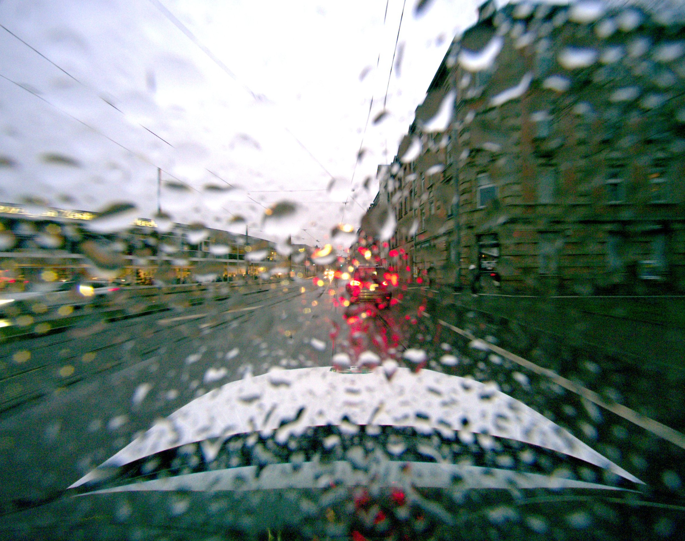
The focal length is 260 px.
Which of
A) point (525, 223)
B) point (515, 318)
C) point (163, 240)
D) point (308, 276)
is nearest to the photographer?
point (515, 318)

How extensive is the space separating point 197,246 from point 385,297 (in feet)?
112

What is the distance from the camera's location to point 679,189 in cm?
1456

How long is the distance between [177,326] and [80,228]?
2506 centimetres

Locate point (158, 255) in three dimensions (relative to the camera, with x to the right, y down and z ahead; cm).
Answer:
(-1955, -140, 2650)

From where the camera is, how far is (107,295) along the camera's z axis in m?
14.3

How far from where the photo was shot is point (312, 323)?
7438mm

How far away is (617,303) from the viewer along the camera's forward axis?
32.6ft

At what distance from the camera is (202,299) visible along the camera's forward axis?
14.1m

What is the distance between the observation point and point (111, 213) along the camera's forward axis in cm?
2422

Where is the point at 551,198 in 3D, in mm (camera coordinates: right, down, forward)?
(11463, -3914, 14348)

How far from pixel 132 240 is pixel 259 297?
65.4 ft

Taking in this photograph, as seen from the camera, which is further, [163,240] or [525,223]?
[163,240]

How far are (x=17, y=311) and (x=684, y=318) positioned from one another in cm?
2347

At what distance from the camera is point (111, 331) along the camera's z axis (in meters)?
6.64

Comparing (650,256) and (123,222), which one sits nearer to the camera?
(650,256)

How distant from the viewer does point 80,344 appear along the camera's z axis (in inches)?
215

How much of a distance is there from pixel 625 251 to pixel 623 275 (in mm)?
1376

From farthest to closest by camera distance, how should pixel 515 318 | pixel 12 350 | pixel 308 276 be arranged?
pixel 308 276 → pixel 515 318 → pixel 12 350

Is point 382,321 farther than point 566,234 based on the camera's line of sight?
No

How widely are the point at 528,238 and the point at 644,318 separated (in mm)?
7830

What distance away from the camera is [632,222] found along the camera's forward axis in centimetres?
1415

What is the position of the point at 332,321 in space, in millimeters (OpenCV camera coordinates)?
(-575, 1930, 9591)
